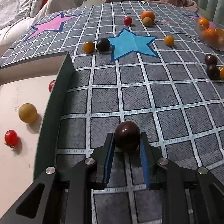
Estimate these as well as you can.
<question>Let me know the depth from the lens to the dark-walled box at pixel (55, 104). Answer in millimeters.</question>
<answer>Maybe 136 mm.</answer>
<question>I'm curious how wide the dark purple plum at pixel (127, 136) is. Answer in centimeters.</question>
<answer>My estimate is 2.3 cm.</answer>
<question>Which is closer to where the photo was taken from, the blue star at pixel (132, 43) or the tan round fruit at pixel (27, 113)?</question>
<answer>The tan round fruit is nearer the lens.</answer>
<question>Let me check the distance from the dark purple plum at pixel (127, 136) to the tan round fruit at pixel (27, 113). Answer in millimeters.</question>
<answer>The distance is about 123 mm.</answer>
